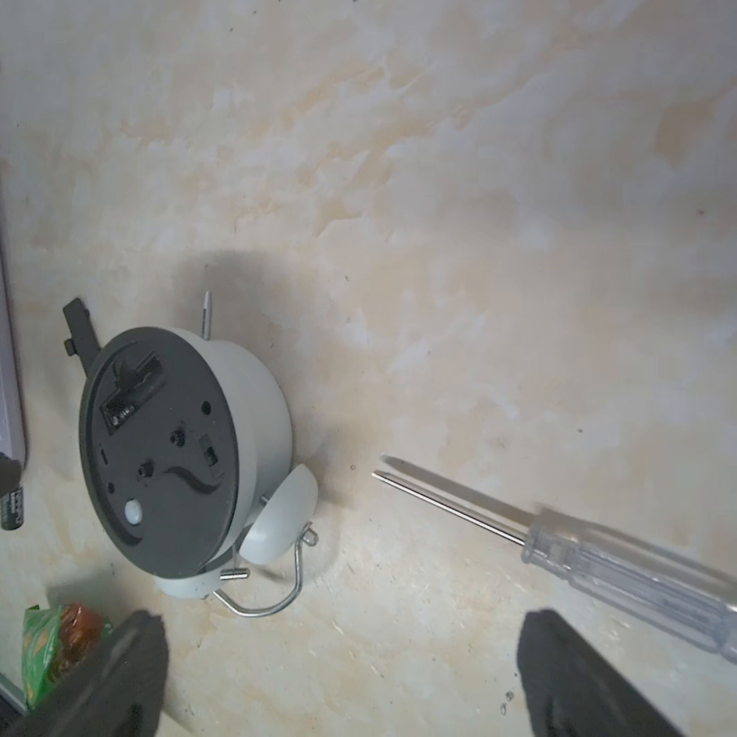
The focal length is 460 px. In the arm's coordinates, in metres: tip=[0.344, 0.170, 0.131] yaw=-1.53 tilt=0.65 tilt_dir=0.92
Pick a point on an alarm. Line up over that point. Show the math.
Alarm: at (184, 450)
Going straight down, the gripper lands at: (495, 462)
Offset right in the picture: about -0.133 m
Offset up in the picture: about -0.003 m
Picture right, in the arm's axes = (cos(yaw), sin(yaw)) = (cos(-1.53), sin(-1.53)) = (0.041, -0.999)
Picture up, in the arm's axes = (-sin(yaw), cos(yaw)) = (0.999, 0.041)
Move = offset right * picture right + offset up * picture up = -0.133 * (0.041, -0.999) + (-0.003) * (0.999, 0.041) = (-0.008, 0.133) m
Target = tip + move = (0.344, 0.170) + (-0.008, 0.133) = (0.336, 0.303) m
Length of the move = sqrt((-0.008)^2 + 0.133^2) = 0.133 m
Lined up already (within 0.02 m)? 0.133 >= 0.02, so no
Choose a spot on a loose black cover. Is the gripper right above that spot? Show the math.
Loose black cover: at (77, 328)
Going straight down, the gripper lands at: (495, 462)
Offset right in the picture: about -0.300 m
Offset up in the picture: about 0.048 m
Picture right, in the arm's axes = (cos(yaw), sin(yaw)) = (cos(-1.53), sin(-1.53)) = (0.041, -0.999)
Picture up, in the arm's axes = (-sin(yaw), cos(yaw)) = (0.999, 0.041)
Move = offset right * picture right + offset up * picture up = -0.300 * (0.041, -0.999) + 0.048 * (0.999, 0.041) = (0.036, 0.302) m
Target = tip + move = (0.344, 0.170) + (0.036, 0.302) = (0.380, 0.472) m
Length of the move = sqrt(0.036^2 + 0.302^2) = 0.304 m
Lined up (within 0.02 m)? 0.304 >= 0.02, so no
